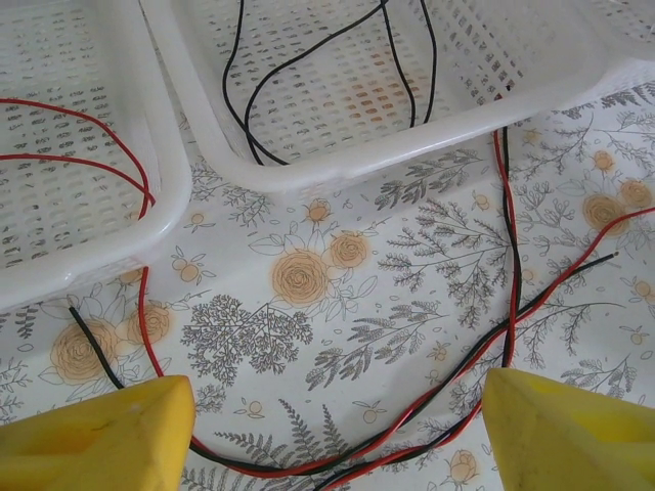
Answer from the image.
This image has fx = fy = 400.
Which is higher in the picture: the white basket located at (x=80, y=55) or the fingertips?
In the picture, the white basket located at (x=80, y=55) appears higher than the fingertips.
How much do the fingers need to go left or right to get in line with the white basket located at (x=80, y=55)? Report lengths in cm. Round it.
About 22 centimetres to the left.
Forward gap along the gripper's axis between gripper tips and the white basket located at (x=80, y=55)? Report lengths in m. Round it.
About 0.30 metres.
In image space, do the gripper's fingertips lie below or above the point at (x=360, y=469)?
The gripper's fingertips appear above the point at (x=360, y=469) in the 2D image.
